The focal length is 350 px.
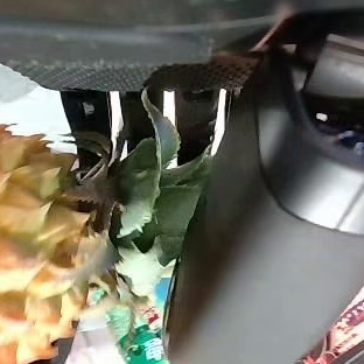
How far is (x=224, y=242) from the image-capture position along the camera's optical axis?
2.45 inches

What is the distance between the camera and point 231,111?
0.218 feet

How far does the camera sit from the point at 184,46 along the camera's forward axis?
2.17 inches

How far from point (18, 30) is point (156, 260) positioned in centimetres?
7.0

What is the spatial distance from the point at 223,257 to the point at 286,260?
0.039 feet

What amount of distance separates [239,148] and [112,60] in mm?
26

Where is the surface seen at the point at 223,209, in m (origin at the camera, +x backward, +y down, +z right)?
(-0.062, 0.005, 0.007)

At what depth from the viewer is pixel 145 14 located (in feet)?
0.159

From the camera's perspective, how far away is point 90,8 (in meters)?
0.047

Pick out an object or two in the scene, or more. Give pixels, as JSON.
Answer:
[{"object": "leaves", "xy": [151, 189]}]

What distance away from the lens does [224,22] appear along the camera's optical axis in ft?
0.164

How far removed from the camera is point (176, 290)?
0.083 m

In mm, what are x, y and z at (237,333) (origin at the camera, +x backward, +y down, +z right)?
(-70, 30, 11)

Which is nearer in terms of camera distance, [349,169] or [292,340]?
[349,169]

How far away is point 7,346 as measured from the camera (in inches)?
3.61

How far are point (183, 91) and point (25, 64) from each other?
4.5 cm
